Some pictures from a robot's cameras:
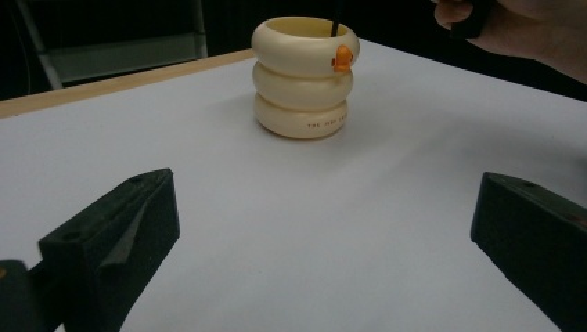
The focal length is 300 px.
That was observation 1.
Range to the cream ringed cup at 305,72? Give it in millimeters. around 261 mm
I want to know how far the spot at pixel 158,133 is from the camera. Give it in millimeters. around 304 mm
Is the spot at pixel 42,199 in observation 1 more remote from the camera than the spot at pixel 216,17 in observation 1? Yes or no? no
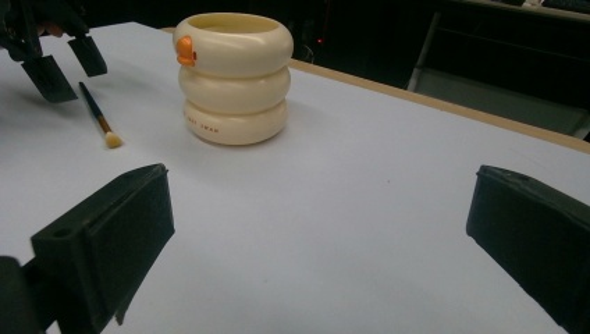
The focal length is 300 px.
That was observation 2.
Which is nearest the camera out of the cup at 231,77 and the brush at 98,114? the cup
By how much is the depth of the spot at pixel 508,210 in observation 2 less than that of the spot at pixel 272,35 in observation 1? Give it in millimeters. 184 mm
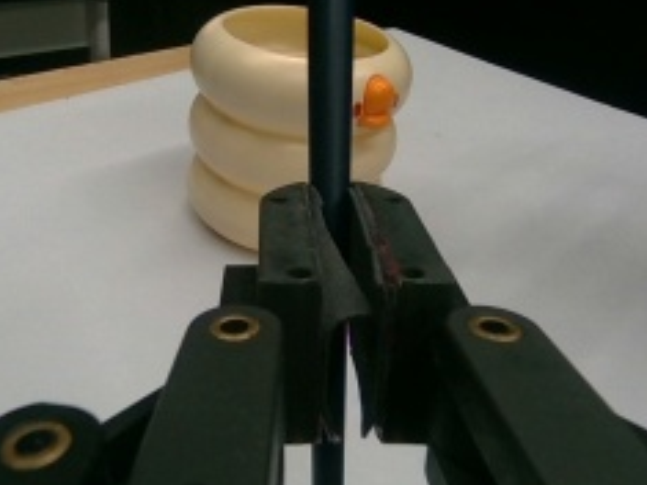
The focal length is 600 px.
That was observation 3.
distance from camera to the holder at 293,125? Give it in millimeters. around 248 mm
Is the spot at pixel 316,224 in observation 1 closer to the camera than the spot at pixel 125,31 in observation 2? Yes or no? yes
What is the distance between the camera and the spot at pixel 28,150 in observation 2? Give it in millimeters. around 252 mm
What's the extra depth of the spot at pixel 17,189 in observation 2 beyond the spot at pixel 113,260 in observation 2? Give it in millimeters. around 154 mm
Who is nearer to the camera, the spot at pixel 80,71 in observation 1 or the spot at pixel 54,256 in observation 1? the spot at pixel 54,256 in observation 1
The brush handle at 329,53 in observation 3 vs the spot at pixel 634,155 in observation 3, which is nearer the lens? the brush handle at 329,53 in observation 3
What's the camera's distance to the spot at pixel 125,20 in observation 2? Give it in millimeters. around 1309 mm
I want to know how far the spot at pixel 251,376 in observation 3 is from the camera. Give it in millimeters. around 63 mm
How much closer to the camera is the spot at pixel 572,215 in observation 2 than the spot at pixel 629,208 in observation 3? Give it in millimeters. 333 mm
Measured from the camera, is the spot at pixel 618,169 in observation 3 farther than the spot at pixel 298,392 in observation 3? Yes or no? yes
